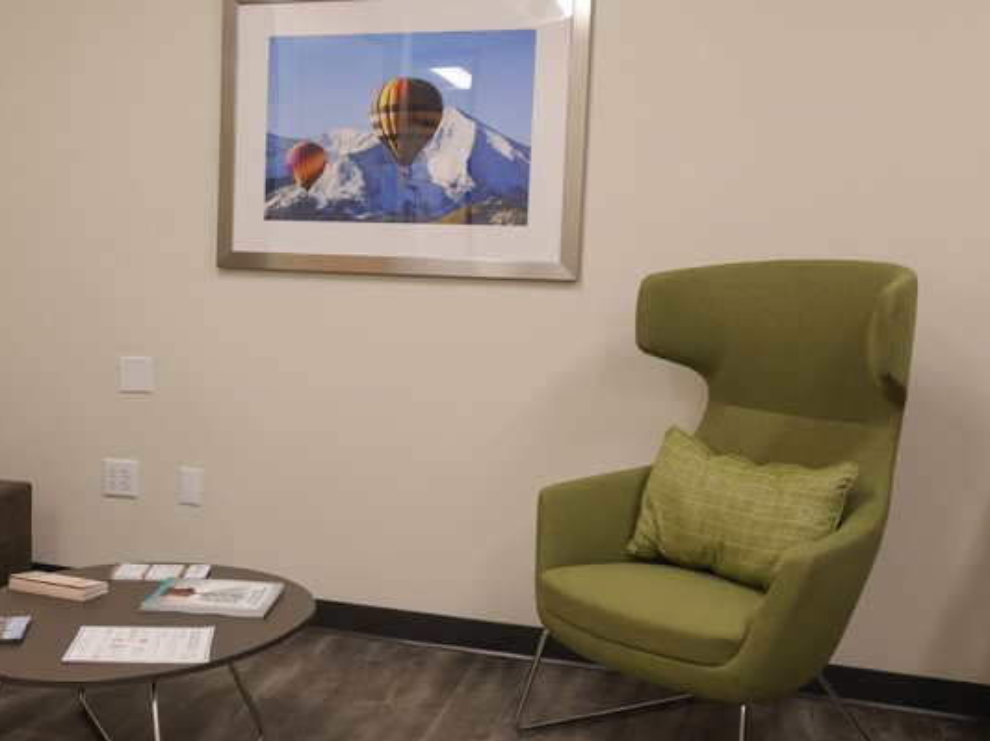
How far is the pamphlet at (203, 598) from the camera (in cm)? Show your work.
Edges: (151, 592), (276, 601)
True size ≈ 28.1 cm
Size in the image = √((276 - 151)² + (601 - 592)²) = 125 px
Focal length ≈ 1170 px
Distance = focal length × true size / size in the image = 1170 × 28.1 / 125 = 263.0 cm
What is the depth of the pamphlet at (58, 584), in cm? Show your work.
Edges: (8, 578), (106, 593)
True size ≈ 22.8 cm
Size in the image = √((106 - 8)² + (593 - 578)²) = 99 px
Distance = focal length × true size / size in the image = 1170 × 22.8 / 99 = 269.5 cm
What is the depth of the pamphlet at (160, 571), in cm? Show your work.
Edges: (112, 572), (209, 572)
True size ≈ 23.9 cm
Size in the image = 209 - 112 = 97 px
Distance = focal length × true size / size in the image = 1170 × 23.9 / 97 = 288.3 cm
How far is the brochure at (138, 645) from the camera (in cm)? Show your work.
Edges: (68, 646), (211, 646)
True size ≈ 28.5 cm
Size in the image = 211 - 68 = 143 px
Distance = focal length × true size / size in the image = 1170 × 28.5 / 143 = 233.2 cm
